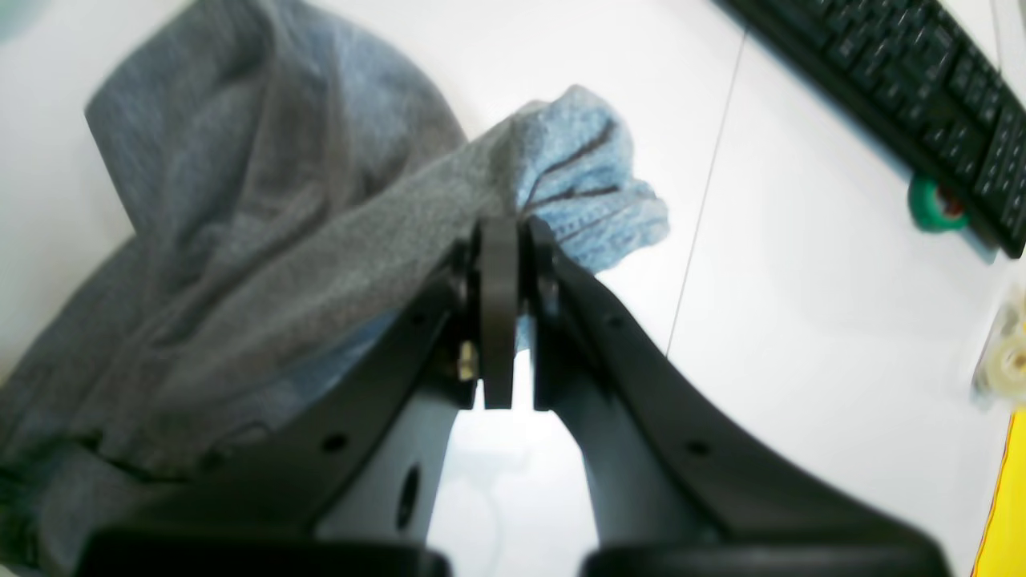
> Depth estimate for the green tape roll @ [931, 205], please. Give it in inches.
13.3 in
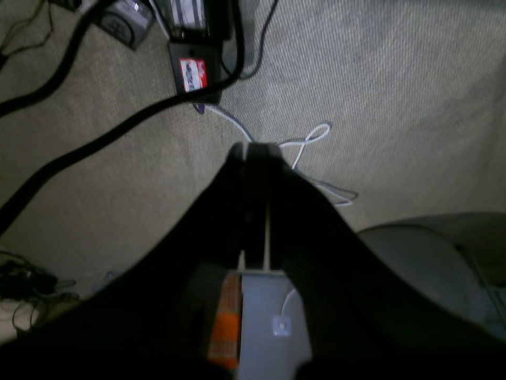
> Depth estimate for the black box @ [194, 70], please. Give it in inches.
23.0 in
